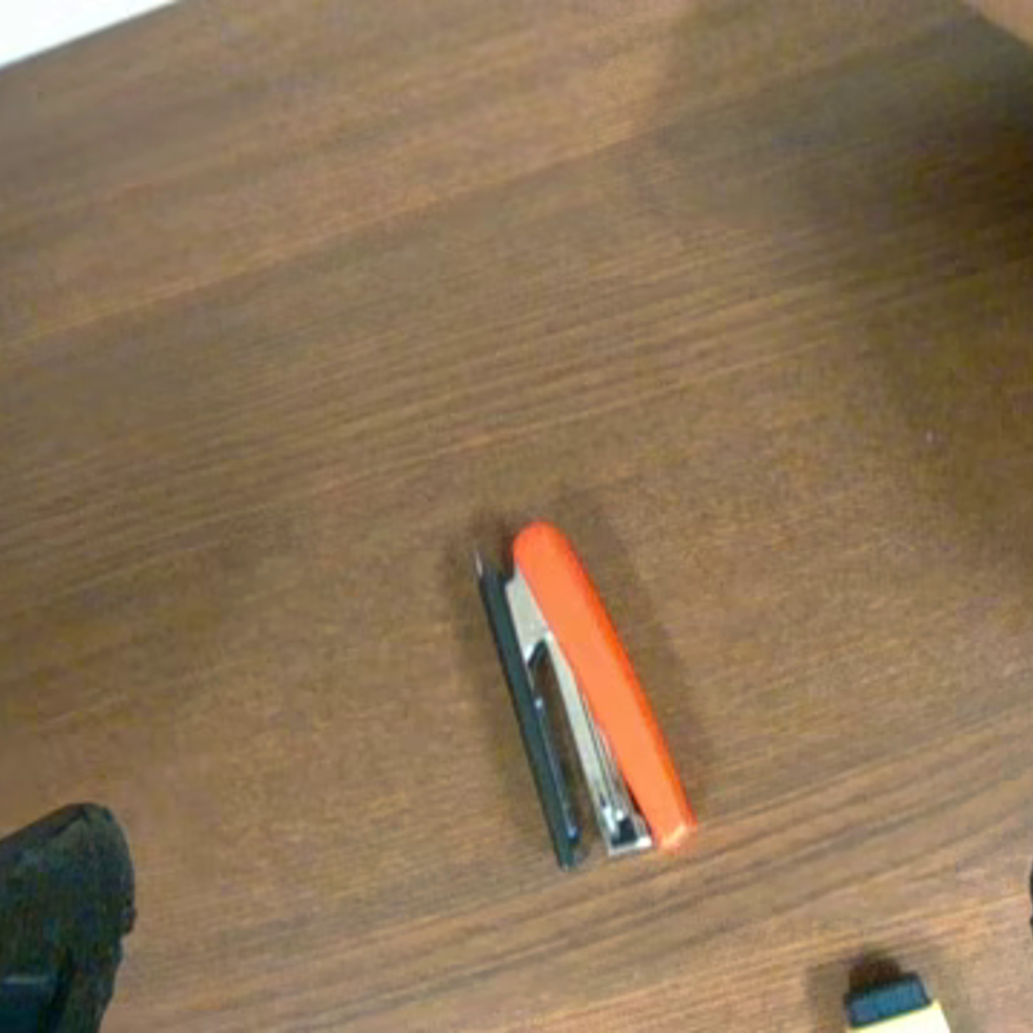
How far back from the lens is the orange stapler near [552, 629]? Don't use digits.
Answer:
Twenty-eight centimetres.
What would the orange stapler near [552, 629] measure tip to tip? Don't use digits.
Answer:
Ten centimetres.
